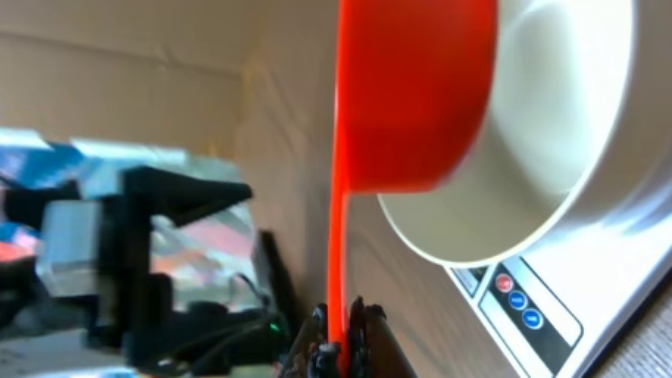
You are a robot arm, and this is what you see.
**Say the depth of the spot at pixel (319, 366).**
7.3 cm

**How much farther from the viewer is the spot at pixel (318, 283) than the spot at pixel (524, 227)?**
35.6 cm

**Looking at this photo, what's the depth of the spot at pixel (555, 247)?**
25.9 cm

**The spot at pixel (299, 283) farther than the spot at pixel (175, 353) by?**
38.2 cm

